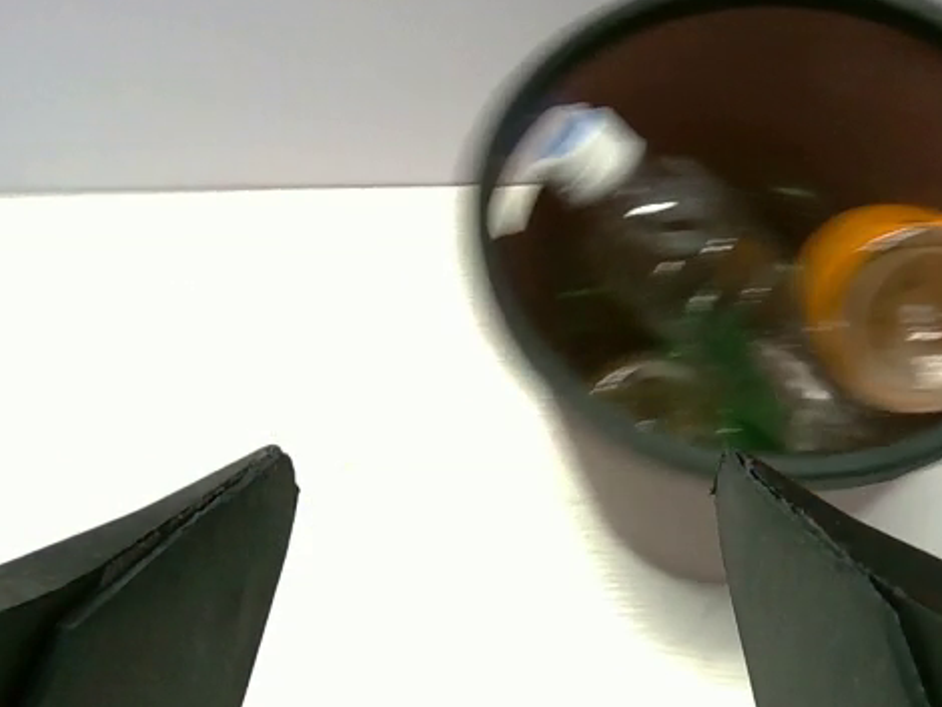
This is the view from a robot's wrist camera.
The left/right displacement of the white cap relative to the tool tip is 2.4 cm right.
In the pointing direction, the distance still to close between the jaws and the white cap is 17.0 cm.
